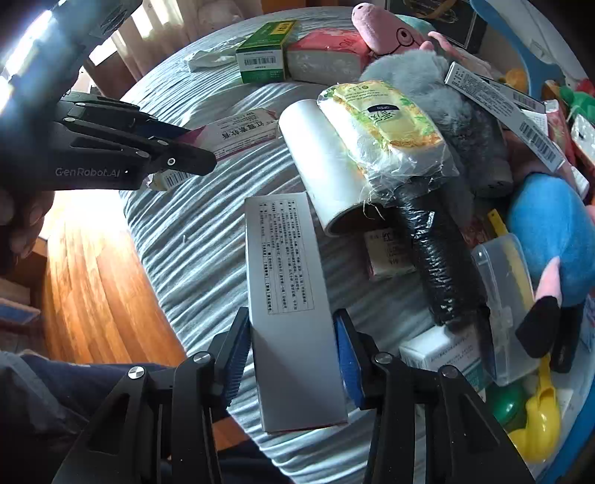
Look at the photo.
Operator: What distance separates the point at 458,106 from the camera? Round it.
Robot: 4in, roughly.
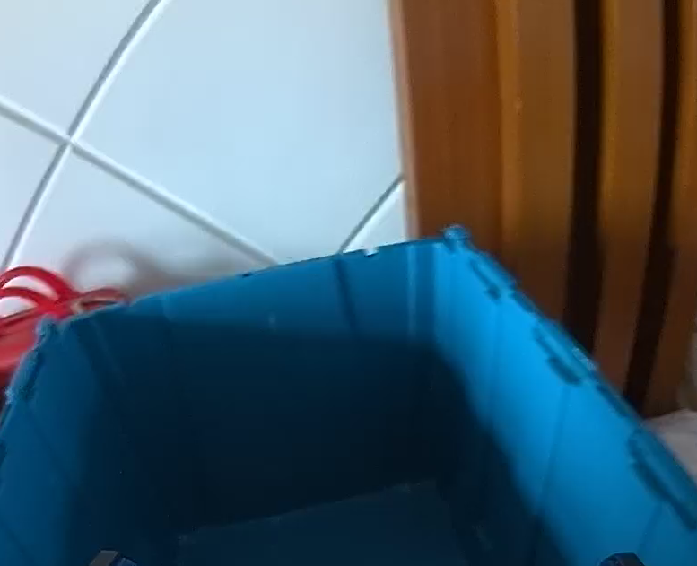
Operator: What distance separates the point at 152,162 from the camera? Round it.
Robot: 28in, roughly.
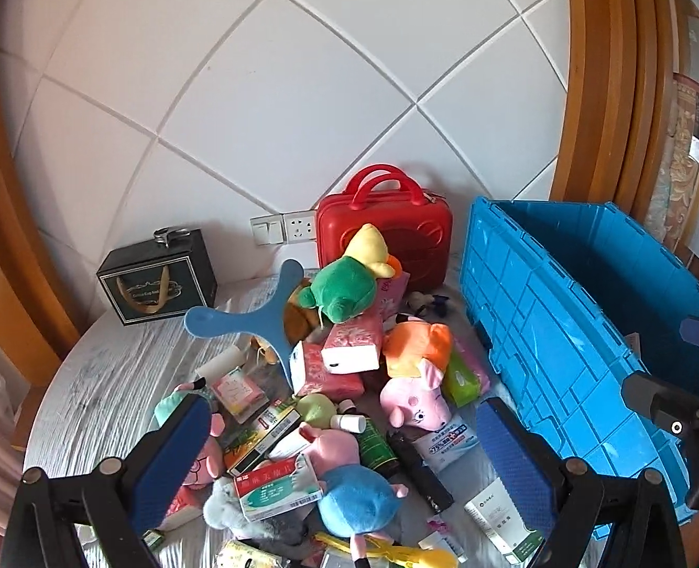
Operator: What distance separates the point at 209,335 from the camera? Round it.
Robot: 20in, roughly.
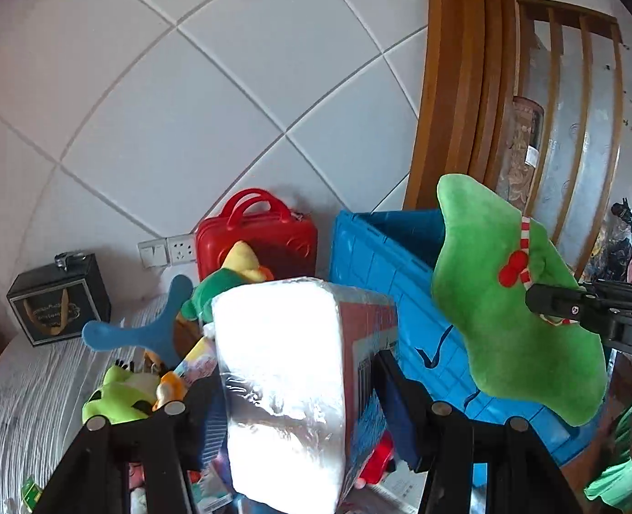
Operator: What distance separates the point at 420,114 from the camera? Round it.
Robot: 31in, roughly.
